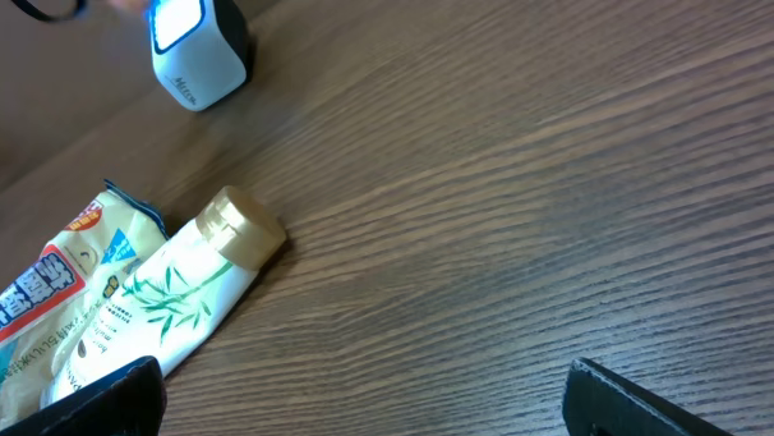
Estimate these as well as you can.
Prompt: Advance the TCP 15 inches along its approach direction: would it remain short of the packet @ column 21, row 331? True or false?
Response: false

Prompt: how far left-right is the packet @ column 21, row 331 relative to the hand
Response: 9 inches to the left

